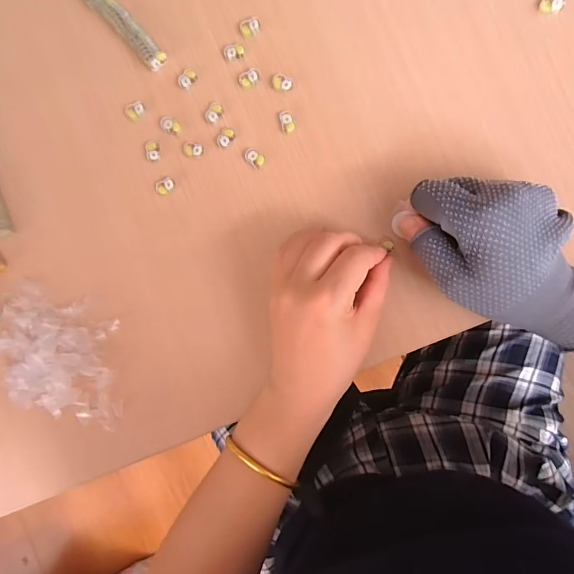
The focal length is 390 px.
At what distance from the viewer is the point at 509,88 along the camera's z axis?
0.922 ft

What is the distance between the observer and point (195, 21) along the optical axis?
31.8 centimetres

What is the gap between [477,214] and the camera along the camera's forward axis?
22.2 cm

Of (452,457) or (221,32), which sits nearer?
(221,32)

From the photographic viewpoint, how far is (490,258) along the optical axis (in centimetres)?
22.6

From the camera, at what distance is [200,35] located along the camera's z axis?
31.7 cm

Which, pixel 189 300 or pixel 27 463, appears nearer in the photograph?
pixel 189 300

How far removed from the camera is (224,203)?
31.9 cm

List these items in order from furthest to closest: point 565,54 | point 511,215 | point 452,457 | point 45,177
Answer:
point 452,457
point 45,177
point 565,54
point 511,215

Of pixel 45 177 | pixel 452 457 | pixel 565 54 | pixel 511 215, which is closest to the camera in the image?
pixel 511 215

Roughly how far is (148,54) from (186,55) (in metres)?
0.028

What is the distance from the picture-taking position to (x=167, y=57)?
12.55 inches

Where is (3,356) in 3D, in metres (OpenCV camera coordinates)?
(-0.231, 0.057, 0.344)

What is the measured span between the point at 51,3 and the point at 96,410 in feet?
1.090

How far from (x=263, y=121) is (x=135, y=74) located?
0.113 meters

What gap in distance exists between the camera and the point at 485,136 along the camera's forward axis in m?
0.284

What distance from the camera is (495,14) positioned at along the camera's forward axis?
0.281 meters

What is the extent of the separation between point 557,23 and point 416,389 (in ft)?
1.336

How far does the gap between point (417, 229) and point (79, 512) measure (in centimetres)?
138.9

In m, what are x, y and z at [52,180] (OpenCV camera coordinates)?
(-0.189, -0.086, 0.335)

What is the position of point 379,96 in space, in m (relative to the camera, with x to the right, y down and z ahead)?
(0.072, -0.146, 0.297)

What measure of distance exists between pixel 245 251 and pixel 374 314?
115 millimetres
